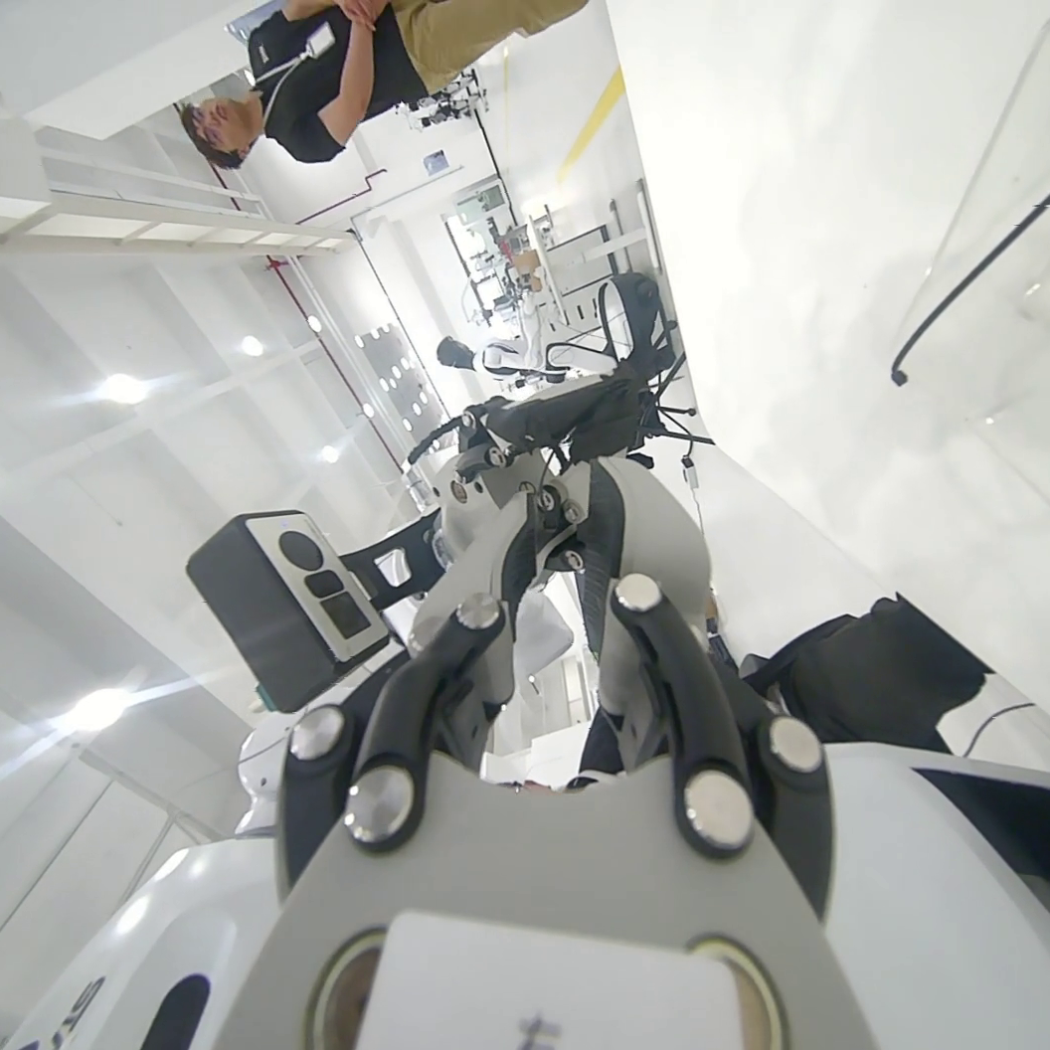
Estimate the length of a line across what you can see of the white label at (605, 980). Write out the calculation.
Real size ~ 3.7 cm
Edges: (375, 980), (733, 980)
Size in pixels = 733 - 375 = 358 px
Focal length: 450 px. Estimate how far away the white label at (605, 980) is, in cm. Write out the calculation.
Depth = focal length * real size / size in pixels = 450 * 3.7 / 358 = 4.7 cm
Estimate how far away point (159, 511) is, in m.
3.834
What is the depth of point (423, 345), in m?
6.057
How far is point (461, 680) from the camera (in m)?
0.078
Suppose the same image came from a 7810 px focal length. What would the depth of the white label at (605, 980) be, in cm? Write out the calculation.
Depth = focal length * real size / size in pixels = 7810 * 3.7 / 358 = 80.7 cm
